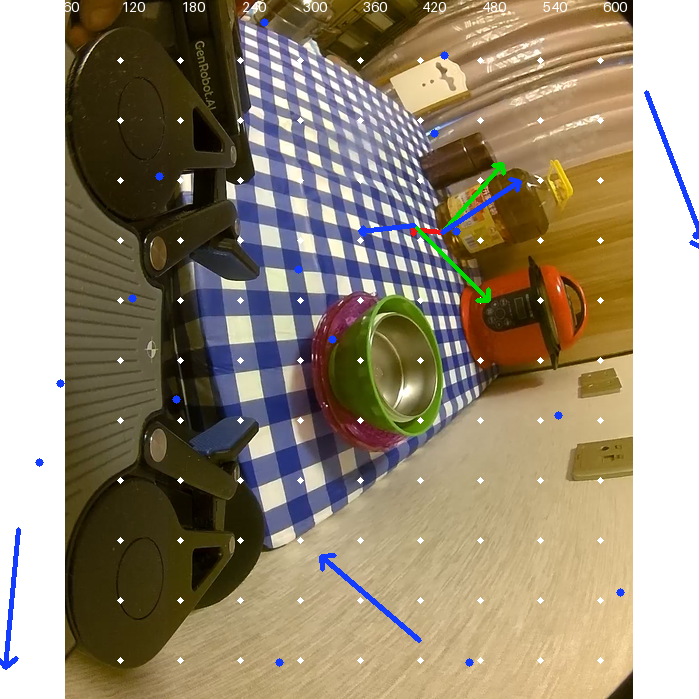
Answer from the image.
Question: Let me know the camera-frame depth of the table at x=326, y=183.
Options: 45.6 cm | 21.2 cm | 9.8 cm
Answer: 45.6 cm

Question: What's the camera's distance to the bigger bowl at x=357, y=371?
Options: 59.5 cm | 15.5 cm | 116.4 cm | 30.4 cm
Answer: 30.4 cm

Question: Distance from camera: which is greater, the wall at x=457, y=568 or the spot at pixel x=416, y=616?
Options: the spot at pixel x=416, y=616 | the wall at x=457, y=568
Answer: the wall at x=457, y=568

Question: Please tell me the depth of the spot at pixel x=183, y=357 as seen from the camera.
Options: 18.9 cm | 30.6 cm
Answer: 30.6 cm

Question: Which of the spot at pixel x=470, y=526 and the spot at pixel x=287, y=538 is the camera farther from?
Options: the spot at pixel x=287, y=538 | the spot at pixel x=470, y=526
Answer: the spot at pixel x=287, y=538

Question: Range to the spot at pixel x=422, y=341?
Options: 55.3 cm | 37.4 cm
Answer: 37.4 cm

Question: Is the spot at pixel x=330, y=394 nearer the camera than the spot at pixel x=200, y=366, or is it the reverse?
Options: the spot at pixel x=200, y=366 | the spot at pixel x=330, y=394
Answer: the spot at pixel x=200, y=366

